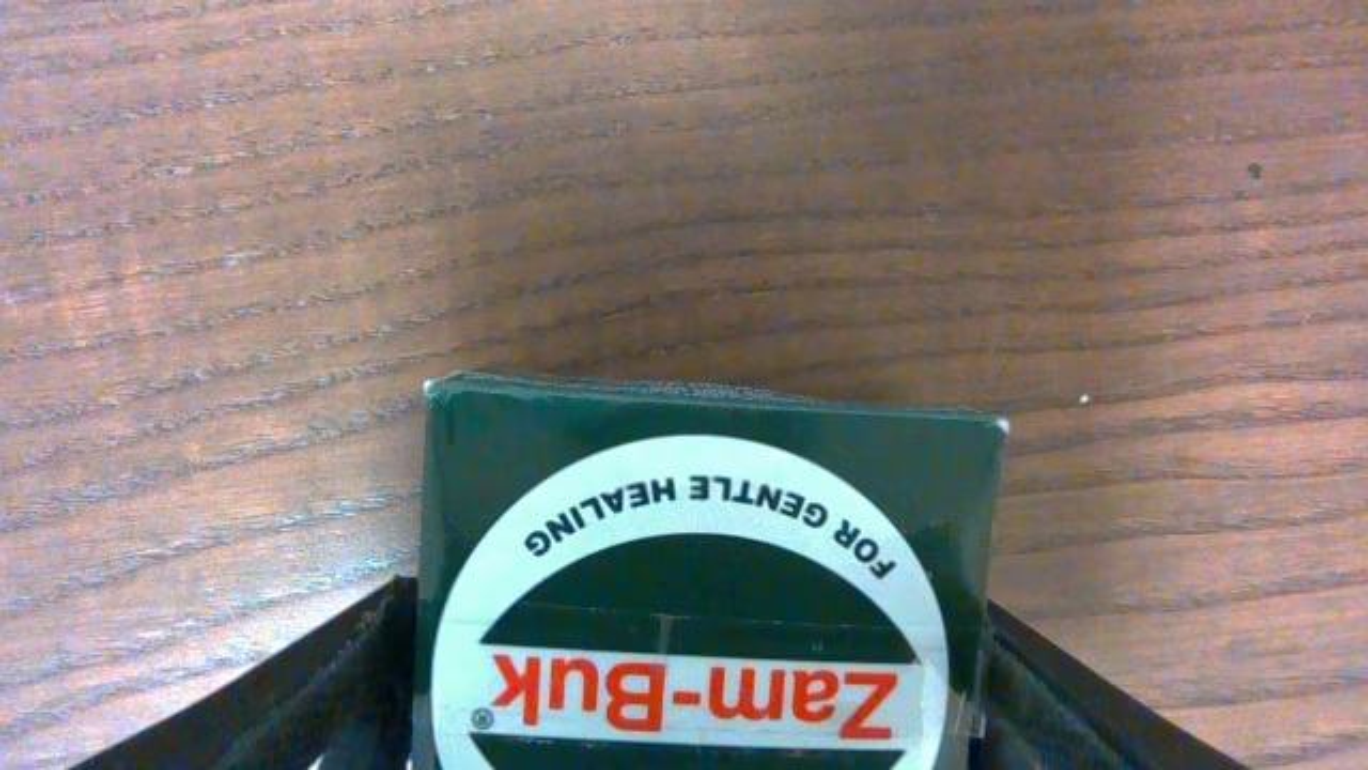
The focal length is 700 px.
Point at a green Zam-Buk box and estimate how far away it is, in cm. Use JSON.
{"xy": [706, 544], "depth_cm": 7.2}
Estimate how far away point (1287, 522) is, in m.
0.103
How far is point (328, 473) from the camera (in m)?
0.097
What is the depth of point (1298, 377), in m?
0.102
